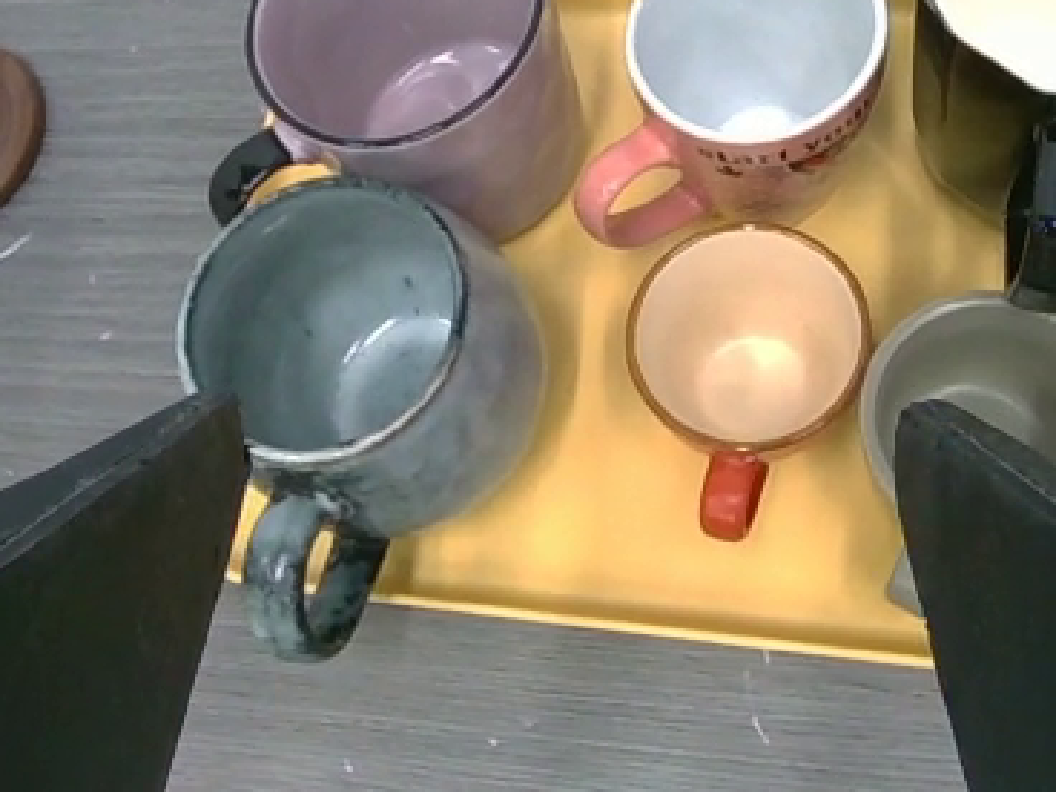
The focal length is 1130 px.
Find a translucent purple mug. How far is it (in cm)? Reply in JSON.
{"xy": [408, 64], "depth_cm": 39.7}
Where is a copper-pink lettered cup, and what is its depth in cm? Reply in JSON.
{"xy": [759, 21], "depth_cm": 33.5}
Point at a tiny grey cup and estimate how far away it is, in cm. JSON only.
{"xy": [1028, 371], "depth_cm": 31.0}
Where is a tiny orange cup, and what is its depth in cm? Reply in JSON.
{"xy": [747, 342], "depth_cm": 34.7}
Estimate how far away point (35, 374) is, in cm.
40.4
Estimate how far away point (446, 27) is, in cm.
39.0
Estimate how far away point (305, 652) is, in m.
0.285
